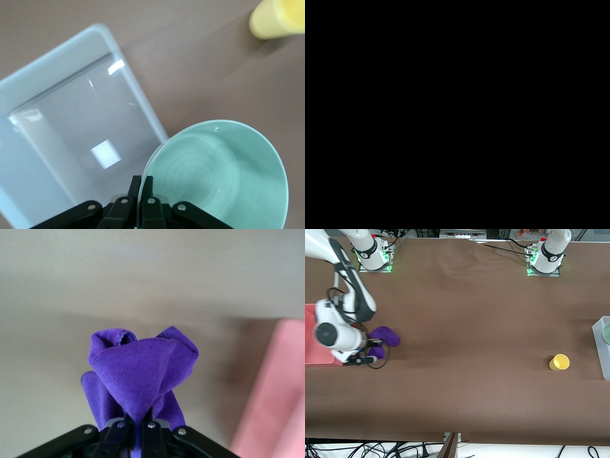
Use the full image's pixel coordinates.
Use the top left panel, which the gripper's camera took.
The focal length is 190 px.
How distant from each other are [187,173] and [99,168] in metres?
0.213

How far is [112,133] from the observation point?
329 millimetres

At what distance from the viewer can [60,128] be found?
325 mm

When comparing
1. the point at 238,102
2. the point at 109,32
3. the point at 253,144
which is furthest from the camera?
the point at 238,102

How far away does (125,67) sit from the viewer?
306mm

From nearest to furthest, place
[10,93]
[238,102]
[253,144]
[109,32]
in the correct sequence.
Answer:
[253,144], [10,93], [109,32], [238,102]

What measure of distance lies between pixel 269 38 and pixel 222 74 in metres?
0.088

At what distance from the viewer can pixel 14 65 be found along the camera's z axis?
11.93 inches

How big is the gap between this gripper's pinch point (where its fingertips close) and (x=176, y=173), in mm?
37

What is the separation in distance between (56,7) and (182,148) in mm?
292

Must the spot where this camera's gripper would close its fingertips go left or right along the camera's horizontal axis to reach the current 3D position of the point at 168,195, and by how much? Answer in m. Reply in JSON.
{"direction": "right", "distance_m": 0.024}

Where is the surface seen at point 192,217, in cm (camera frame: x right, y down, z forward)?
(2.1, 5.5, 10.0)

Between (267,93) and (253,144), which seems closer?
(253,144)

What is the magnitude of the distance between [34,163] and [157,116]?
0.754 ft

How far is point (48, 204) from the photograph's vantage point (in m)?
0.311

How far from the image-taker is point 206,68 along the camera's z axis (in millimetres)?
312

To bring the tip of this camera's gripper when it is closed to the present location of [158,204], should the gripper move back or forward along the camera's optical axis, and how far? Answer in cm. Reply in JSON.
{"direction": "back", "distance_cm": 5.0}

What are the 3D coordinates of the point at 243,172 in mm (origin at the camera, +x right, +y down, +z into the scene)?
(88, 55, 179)

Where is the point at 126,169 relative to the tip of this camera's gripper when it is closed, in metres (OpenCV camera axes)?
(-0.042, 0.036, 0.180)

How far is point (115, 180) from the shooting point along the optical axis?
348mm

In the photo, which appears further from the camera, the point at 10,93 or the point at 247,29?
the point at 247,29

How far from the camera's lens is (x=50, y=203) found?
316mm

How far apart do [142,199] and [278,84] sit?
12.54 inches

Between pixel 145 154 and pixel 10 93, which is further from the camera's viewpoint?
pixel 145 154

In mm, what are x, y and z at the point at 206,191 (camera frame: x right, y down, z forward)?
(54, 76, 186)

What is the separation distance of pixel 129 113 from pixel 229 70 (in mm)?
187

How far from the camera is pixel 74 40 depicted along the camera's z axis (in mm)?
235
